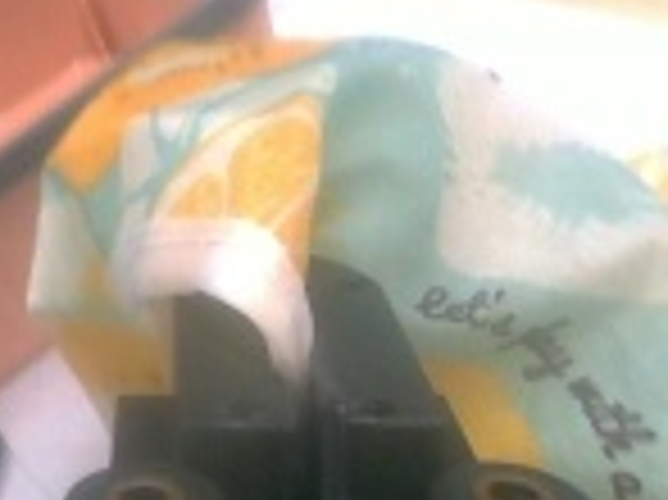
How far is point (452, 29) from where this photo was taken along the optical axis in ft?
1.51

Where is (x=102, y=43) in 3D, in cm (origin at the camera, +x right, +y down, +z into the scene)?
(-12.5, -11.1, 52.1)

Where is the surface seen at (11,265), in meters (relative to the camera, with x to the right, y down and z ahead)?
(-0.117, 0.006, 0.346)

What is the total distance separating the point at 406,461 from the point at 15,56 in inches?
18.68

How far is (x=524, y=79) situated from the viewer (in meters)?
0.42

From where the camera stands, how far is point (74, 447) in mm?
334

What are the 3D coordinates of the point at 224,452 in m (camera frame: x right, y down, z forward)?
(-0.009, 0.016, 0.078)

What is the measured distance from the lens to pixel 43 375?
36.5cm

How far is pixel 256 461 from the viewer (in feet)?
0.26

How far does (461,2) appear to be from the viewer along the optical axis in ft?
1.55

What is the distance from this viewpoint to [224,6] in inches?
14.53

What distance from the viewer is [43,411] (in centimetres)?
35.1

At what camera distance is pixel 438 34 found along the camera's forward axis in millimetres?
460
